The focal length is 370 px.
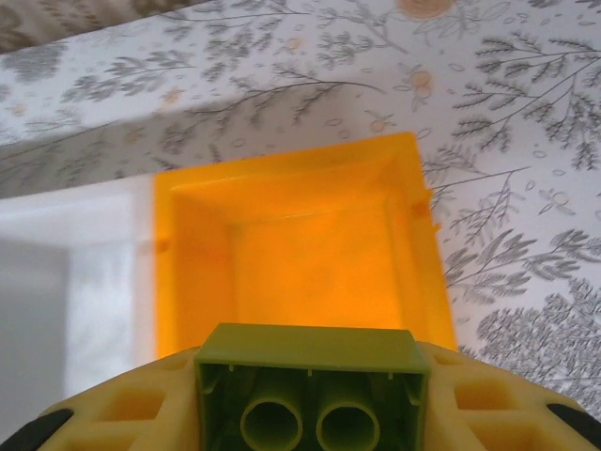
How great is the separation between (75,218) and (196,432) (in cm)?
18.3

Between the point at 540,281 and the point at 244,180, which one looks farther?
the point at 540,281

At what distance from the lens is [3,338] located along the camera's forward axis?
0.25 metres

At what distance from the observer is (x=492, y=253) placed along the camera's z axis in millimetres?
213

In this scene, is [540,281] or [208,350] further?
[540,281]

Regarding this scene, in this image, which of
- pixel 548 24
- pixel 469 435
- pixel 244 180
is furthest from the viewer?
pixel 548 24

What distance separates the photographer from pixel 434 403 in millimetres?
65

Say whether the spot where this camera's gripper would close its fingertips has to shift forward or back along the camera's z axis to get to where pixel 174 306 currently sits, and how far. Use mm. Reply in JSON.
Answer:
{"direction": "forward", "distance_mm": 63}

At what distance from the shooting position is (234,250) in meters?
0.23

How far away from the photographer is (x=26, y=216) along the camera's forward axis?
0.604 ft

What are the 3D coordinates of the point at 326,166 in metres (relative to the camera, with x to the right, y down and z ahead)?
(0.010, -0.025, 0.159)

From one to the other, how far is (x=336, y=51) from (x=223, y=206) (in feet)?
0.47

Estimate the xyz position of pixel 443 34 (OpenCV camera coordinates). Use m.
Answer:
(0.095, -0.129, 0.246)

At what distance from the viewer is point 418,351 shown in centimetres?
7.4

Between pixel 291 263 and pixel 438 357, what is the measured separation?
148 mm

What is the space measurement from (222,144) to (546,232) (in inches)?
8.32

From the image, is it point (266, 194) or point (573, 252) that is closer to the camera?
point (266, 194)

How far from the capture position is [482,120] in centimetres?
23.0

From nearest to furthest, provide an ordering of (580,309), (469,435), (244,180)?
(469,435) < (244,180) < (580,309)

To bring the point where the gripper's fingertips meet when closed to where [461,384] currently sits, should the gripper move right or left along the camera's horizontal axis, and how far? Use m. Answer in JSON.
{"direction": "right", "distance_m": 0.029}

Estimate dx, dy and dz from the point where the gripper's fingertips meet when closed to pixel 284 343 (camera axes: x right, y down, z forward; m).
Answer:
(-0.005, -0.012, -0.019)

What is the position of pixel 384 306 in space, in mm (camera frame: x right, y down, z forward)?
(48, 48, 215)

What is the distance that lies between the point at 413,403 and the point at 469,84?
0.739ft

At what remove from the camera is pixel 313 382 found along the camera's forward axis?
74mm

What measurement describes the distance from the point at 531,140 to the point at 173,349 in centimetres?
23.1

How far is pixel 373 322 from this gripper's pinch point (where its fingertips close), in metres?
0.13

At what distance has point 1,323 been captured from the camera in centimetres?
24.8
